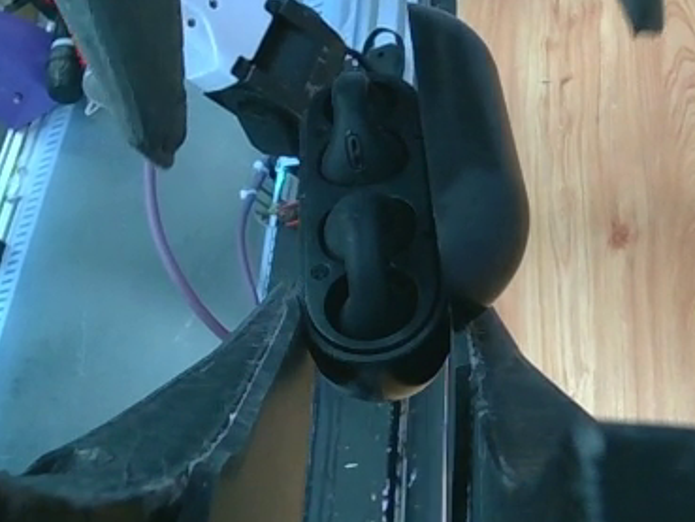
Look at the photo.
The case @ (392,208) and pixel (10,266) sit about 83 centimeters from each other.
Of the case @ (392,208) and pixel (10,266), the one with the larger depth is pixel (10,266).
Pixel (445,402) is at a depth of 50 centimeters.
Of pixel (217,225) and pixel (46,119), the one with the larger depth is pixel (46,119).
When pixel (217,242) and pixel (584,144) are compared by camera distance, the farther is pixel (217,242).
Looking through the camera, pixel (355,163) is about 13 centimeters away.
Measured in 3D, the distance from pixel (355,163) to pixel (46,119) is 93 centimeters.
